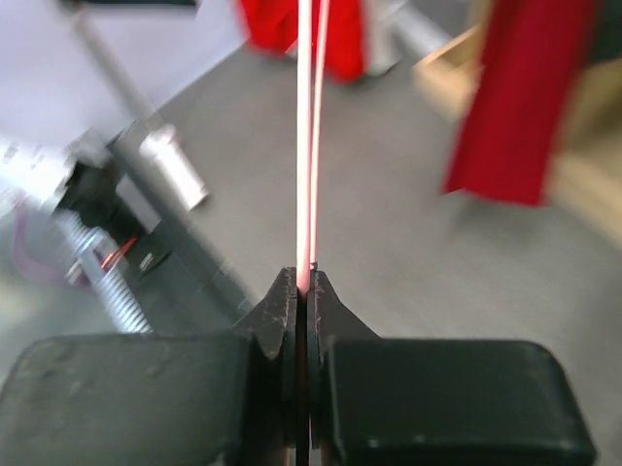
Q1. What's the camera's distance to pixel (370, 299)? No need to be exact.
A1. 0.49 m

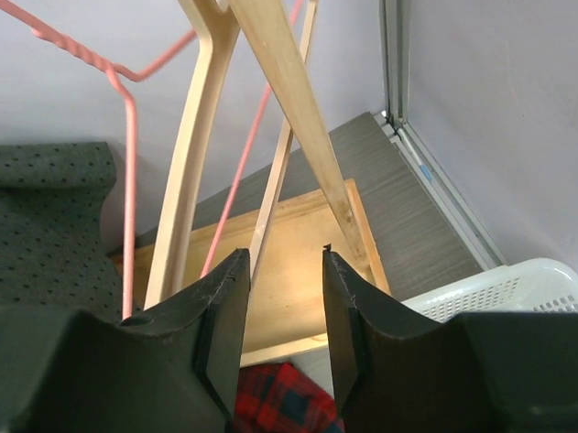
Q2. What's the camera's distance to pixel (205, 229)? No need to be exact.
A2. 0.64 m

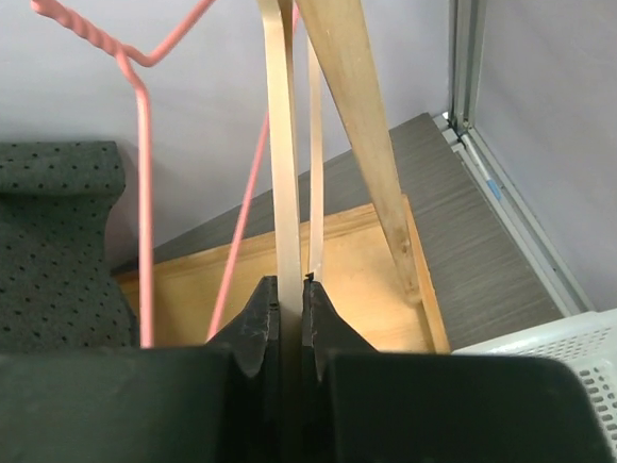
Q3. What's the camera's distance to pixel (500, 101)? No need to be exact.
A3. 0.54 m

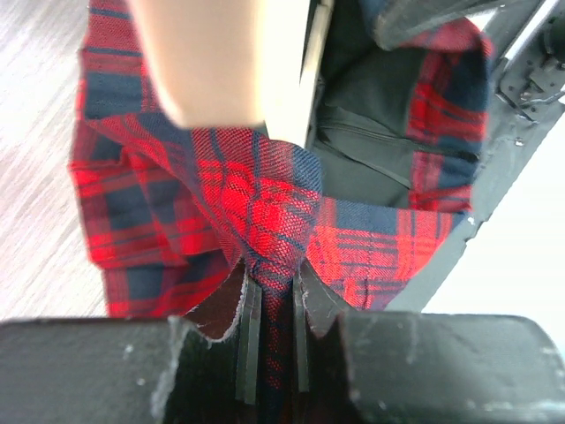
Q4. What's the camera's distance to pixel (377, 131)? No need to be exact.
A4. 0.26 m

